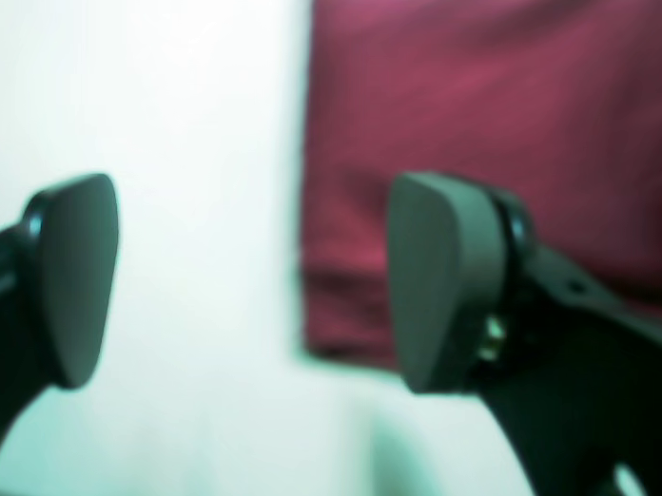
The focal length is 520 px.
Query: What's the distance between the t-shirt at pixel column 592, row 128 and pixel column 343, row 47? (in millimeters) Tell me briefly.
Result: Close to 96 millimeters.
Query: Depth reading at the t-shirt at pixel column 592, row 128? (in millimeters) Tell me briefly.
Result: 193 millimeters or so.
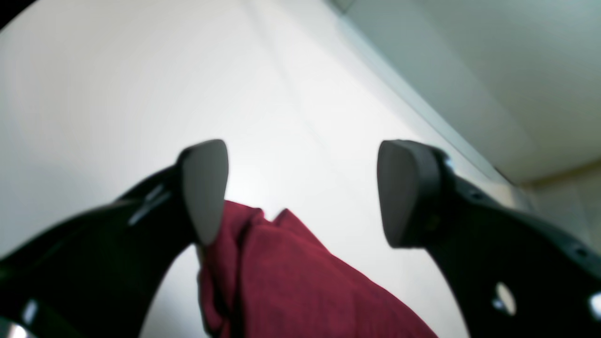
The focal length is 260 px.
Query: What's the distance between pixel column 243, row 19 and pixel column 214, row 316? (in millimeters) Tell me briefly.
Result: Close to 337 millimeters.
Query: Depth reading at pixel column 61, row 211? (in millimeters) Tell me briefly.
Result: 174 millimeters or so.
